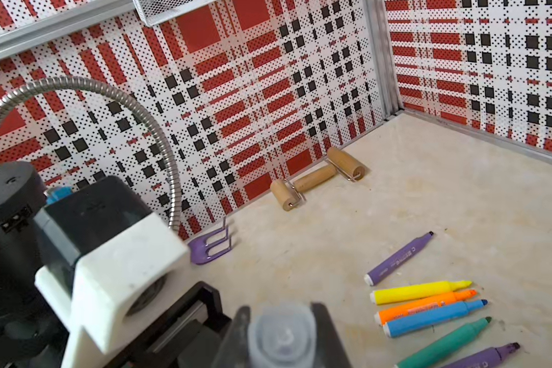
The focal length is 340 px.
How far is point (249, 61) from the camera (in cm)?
71.3
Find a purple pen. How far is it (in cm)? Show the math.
Pixel: (416, 245)
Edges: (366, 282), (433, 232)
Span in pixels = √((433 - 366)² + (282 - 232)²) = 84 px
Physical span ≈ 12.4 cm
Depth = focal length × physical span / span in pixels = 340 × 12.4 / 84 = 50.2 cm
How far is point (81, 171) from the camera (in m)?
0.630
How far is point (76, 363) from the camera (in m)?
0.128
